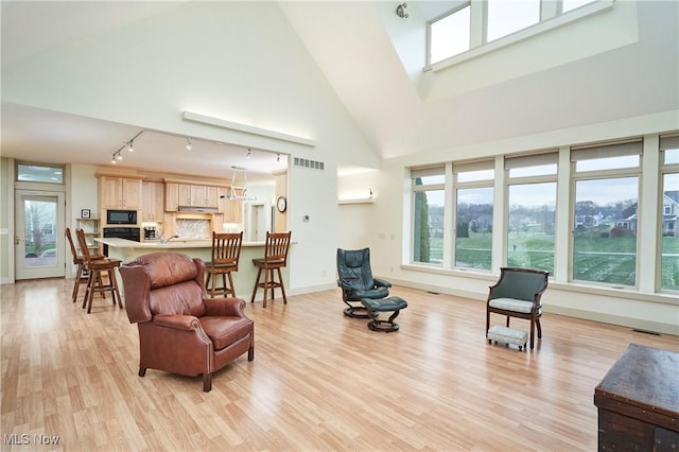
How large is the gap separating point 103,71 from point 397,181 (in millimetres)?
5622

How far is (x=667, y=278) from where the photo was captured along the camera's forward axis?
4.49 m

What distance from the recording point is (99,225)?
25.7 ft

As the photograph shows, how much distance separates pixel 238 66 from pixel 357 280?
13.0 feet

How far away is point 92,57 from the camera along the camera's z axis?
395 centimetres

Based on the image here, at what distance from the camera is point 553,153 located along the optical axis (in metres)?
5.47

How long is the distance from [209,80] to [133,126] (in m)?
1.33

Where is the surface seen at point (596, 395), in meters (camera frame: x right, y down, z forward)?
(1.26, 0.83, 1.59)

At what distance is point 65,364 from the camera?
309 centimetres

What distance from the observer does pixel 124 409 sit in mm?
2371

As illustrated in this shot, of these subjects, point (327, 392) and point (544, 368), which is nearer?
point (327, 392)

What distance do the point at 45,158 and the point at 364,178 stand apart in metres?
7.22

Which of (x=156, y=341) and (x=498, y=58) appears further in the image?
(x=498, y=58)

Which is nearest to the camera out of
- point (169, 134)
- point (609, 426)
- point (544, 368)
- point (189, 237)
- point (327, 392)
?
point (609, 426)

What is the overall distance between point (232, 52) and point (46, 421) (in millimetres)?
5088

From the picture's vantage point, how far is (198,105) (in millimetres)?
4883

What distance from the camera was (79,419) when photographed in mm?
2238

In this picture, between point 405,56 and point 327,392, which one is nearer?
point 327,392

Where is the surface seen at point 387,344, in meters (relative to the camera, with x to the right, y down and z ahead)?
(0.57, 1.39, 3.80)

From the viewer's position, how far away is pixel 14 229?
721 cm

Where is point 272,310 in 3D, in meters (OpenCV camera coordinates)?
(-1.08, 1.35, 5.19)

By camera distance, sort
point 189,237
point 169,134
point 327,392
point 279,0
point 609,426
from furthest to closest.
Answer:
point 189,237 > point 279,0 > point 169,134 > point 327,392 > point 609,426

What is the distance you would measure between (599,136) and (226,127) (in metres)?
5.68
